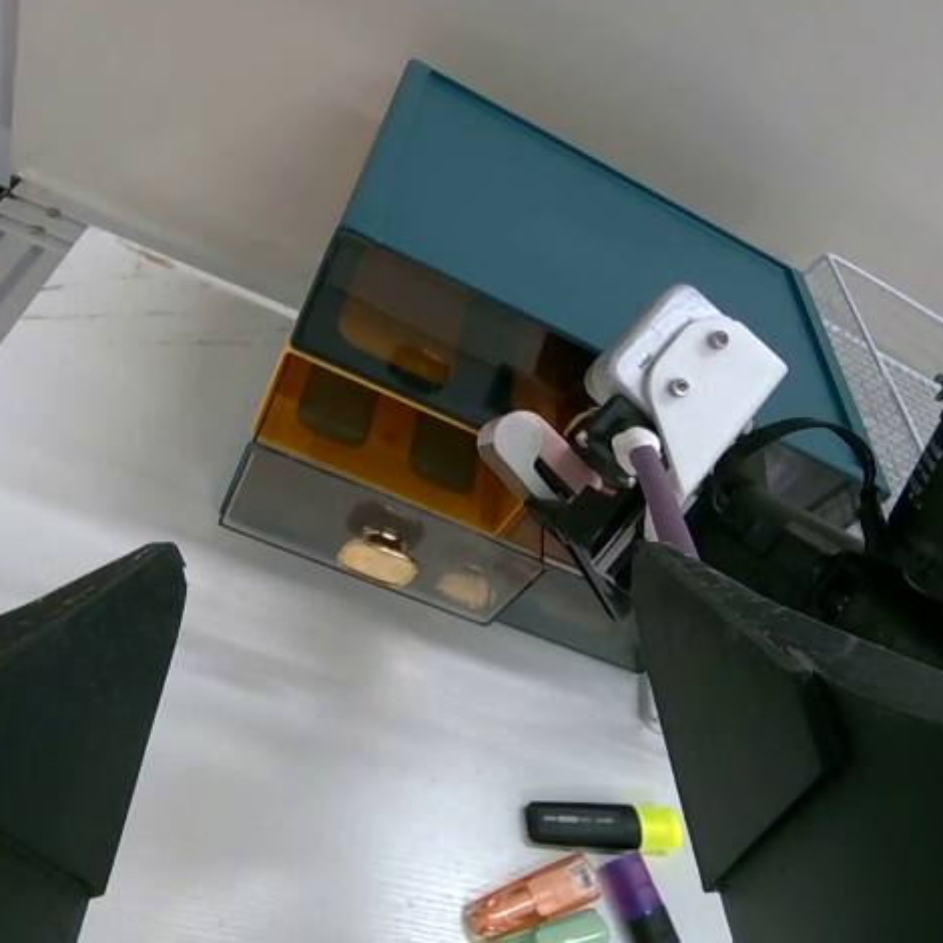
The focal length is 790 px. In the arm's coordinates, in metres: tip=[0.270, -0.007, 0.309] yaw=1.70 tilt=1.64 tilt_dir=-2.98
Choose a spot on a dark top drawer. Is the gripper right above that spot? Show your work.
Dark top drawer: pixel (428, 330)
Spot straight below the gripper: (134, 933)
Offset right in the image: about 0.052 m
Offset up in the image: about 0.226 m
Image right, in the arm's axes = (cos(yaw), sin(yaw)) = (cos(1.70), sin(1.70)) = (-0.129, 0.992)
Image up, in the arm's axes = (-sin(yaw), cos(yaw)) = (-0.992, -0.129)
Move = offset right * image right + offset up * image up = 0.052 * (-0.129, 0.992) + 0.226 * (-0.992, -0.129) = (-0.231, 0.022) m
Goal = tip + move = (0.270, -0.007) + (-0.231, 0.022) = (0.039, 0.015) m
Length of the move = sqrt((-0.231)^2 + 0.022^2) = 0.232 m
Lined up (within 0.02 m)? 0.232 >= 0.02, so no
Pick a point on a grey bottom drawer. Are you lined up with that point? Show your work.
Grey bottom drawer: pixel (370, 564)
Spot straight below the gripper: (134, 933)
Offset right in the image: about 0.059 m
Offset up in the image: about 0.144 m
Image right, in the arm's axes = (cos(yaw), sin(yaw)) = (cos(1.70), sin(1.70)) = (-0.129, 0.992)
Image up, in the arm's axes = (-sin(yaw), cos(yaw)) = (-0.992, -0.129)
Move = offset right * image right + offset up * image up = 0.059 * (-0.129, 0.992) + 0.144 * (-0.992, -0.129) = (-0.150, 0.040) m
Goal = tip + move = (0.270, -0.007) + (-0.150, 0.040) = (0.120, 0.033) m
Length of the move = sqrt((-0.150)^2 + 0.040^2) = 0.155 m
Lined up (within 0.02 m)? 0.155 >= 0.02, so no
